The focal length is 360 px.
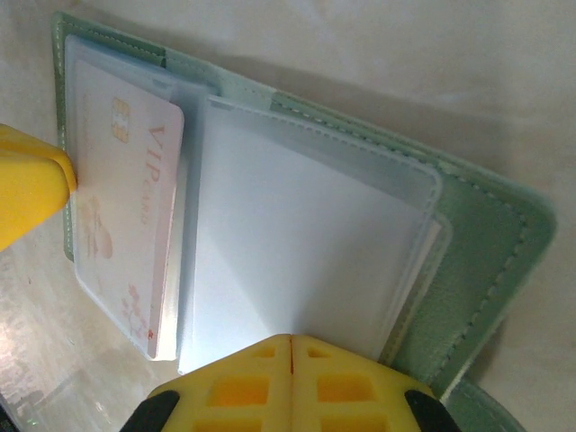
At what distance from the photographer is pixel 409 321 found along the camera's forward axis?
2.85 inches

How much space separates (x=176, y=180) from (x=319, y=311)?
50 mm

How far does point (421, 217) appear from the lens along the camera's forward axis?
0.066 meters

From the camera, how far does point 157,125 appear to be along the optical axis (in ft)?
0.299

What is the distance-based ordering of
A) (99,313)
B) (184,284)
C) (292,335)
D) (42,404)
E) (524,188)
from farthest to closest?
(42,404) → (99,313) → (184,284) → (292,335) → (524,188)

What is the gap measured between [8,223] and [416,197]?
112 mm

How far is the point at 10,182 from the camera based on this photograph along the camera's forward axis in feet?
0.330

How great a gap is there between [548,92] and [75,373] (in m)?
0.265

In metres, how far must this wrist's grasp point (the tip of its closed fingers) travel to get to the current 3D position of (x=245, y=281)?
0.022

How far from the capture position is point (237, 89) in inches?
3.45

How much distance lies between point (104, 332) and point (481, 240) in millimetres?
179

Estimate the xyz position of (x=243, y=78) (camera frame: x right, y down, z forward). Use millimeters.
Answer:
(-11, -35, 89)

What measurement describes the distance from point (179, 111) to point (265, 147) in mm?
23

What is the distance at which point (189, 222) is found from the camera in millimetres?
101

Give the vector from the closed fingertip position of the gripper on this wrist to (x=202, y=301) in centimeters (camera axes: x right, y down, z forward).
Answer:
(-2.7, -1.0, 1.5)

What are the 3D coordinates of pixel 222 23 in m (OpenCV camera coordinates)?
(-0.017, -0.050, 0.090)

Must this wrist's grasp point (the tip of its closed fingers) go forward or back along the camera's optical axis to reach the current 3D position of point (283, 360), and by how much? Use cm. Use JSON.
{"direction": "back", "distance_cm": 1.8}

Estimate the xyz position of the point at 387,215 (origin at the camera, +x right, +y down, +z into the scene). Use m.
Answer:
(0.019, -0.001, 0.069)

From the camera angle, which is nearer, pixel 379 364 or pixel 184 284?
pixel 379 364

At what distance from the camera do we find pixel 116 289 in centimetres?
12.5

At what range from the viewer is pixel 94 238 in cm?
12.8

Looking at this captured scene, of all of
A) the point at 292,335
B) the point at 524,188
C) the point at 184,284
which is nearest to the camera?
the point at 524,188

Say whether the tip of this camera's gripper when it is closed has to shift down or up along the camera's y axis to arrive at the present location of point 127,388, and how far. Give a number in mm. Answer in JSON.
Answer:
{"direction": "down", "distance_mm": 49}

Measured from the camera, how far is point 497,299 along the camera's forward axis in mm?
64

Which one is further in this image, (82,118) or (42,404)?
(42,404)
